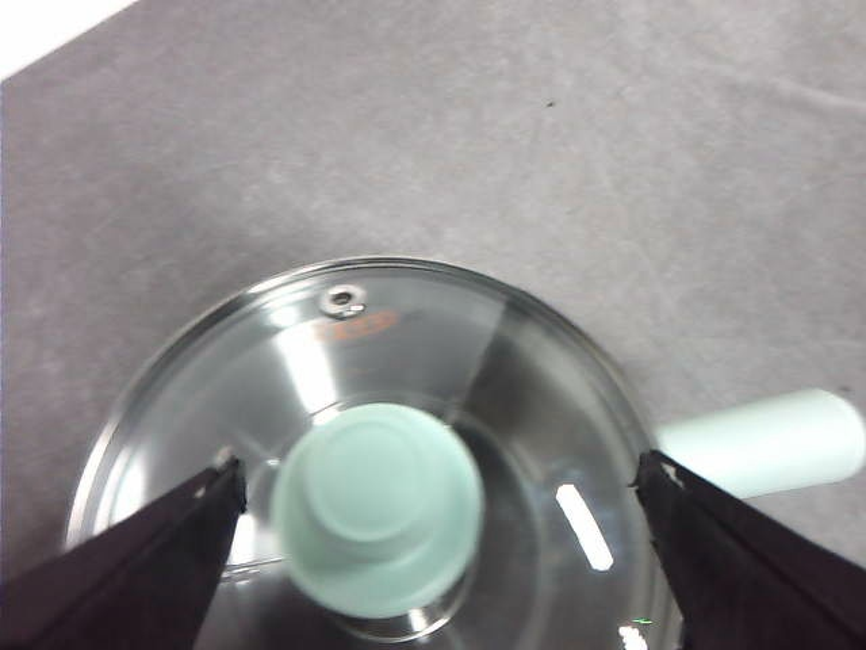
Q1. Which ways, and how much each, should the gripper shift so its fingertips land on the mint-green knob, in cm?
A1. 1.5 centimetres to the left, 0.7 centimetres down and 0.0 centimetres forward

